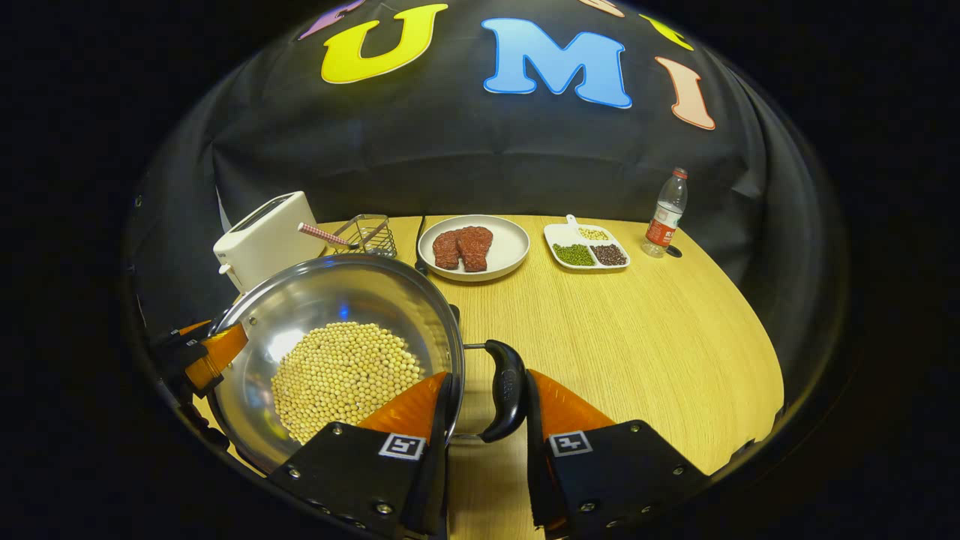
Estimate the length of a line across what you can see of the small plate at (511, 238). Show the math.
True size ≈ 21.1 cm
Opposite edges: (417, 248), (529, 248)
Size in pixels = 529 - 417 = 112 px
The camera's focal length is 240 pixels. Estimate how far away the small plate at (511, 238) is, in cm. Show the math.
Distance from the camera = focal length × true size / size in pixels = 240 × 21.1 / 112 = 45.2 cm
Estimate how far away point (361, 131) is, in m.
0.426
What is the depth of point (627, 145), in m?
0.421
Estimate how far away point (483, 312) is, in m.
0.349
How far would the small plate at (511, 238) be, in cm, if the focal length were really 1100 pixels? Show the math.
Distance from the camera = focal length × true size / size in pixels = 1100 × 21.1 / 112 = 207.2 cm
